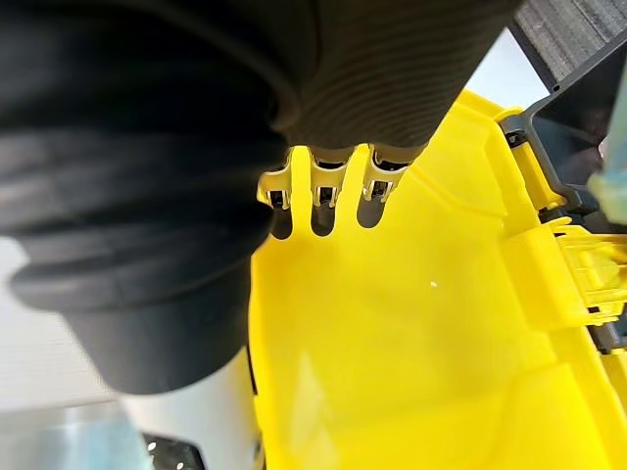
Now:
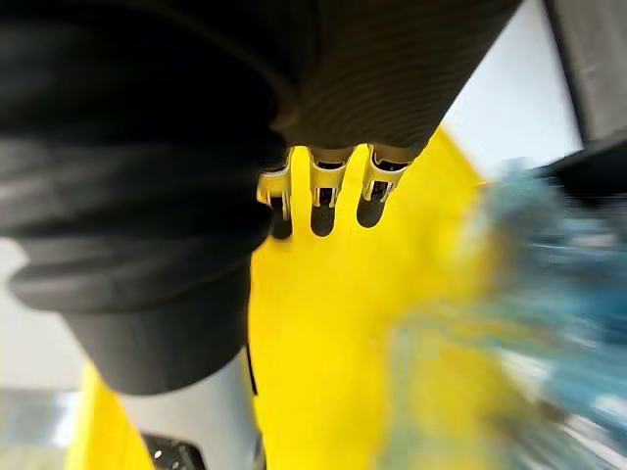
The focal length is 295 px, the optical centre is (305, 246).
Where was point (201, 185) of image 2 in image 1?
on the gripper
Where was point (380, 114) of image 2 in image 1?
on the gripper
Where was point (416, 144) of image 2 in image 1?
on the gripper
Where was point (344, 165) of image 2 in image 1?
on the gripper
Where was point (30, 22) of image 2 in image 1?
on the gripper
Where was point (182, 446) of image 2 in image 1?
on the gripper
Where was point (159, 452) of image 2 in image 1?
on the gripper
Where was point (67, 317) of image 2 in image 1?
on the gripper
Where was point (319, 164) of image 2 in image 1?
on the gripper
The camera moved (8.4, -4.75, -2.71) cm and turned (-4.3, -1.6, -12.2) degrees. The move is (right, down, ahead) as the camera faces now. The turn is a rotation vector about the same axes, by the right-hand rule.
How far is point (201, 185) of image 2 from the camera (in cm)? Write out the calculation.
In image 1: it moves with the camera, so can't triangulate
Estimated depth ≈ 4.9 cm
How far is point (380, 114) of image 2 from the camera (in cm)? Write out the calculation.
In image 1: it moves with the camera, so can't triangulate
Estimated depth ≈ 6.9 cm
